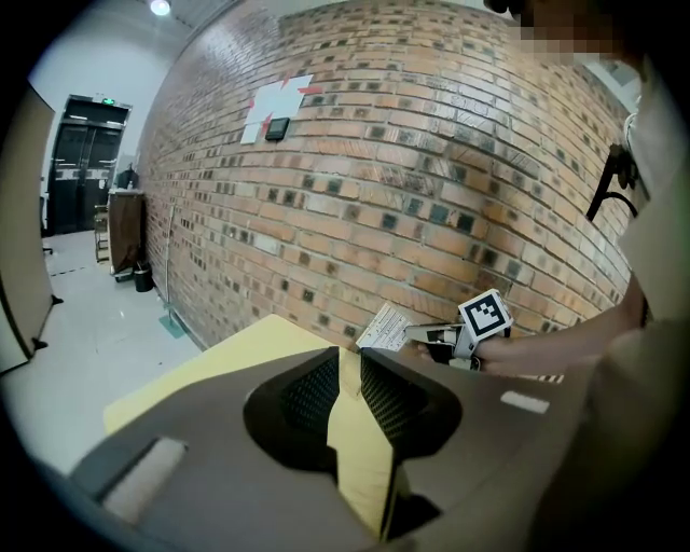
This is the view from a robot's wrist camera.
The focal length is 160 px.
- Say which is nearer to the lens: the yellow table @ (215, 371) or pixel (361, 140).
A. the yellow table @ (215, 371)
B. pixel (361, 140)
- A.
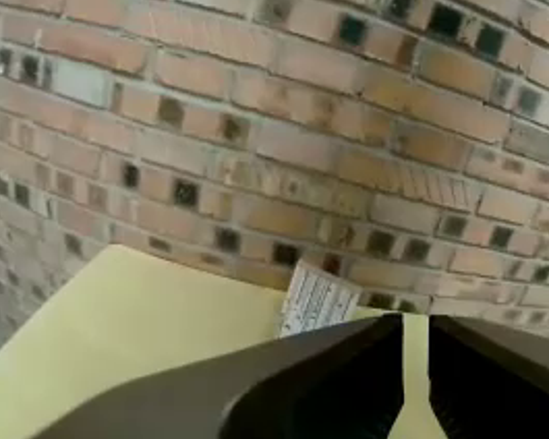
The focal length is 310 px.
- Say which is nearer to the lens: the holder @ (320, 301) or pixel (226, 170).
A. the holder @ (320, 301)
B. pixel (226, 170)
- A.
